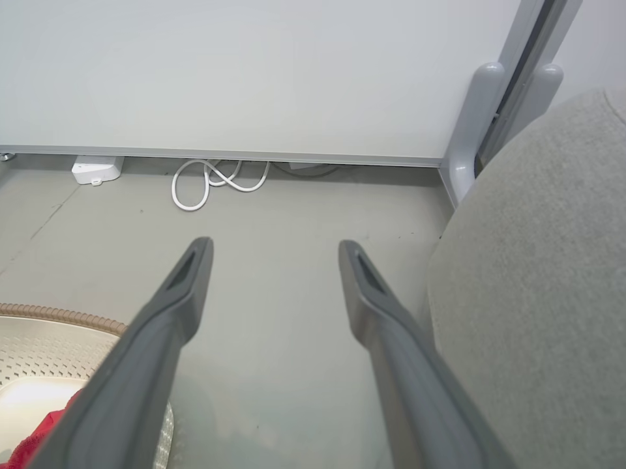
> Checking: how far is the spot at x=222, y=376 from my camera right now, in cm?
39.4 centimeters
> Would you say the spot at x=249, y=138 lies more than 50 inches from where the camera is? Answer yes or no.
no
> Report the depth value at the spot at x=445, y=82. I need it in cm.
47.8 centimeters
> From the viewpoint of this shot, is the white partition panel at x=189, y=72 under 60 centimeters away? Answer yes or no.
yes
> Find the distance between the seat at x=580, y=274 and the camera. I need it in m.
0.161 meters
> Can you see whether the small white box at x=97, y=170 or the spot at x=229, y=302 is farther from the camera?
the small white box at x=97, y=170
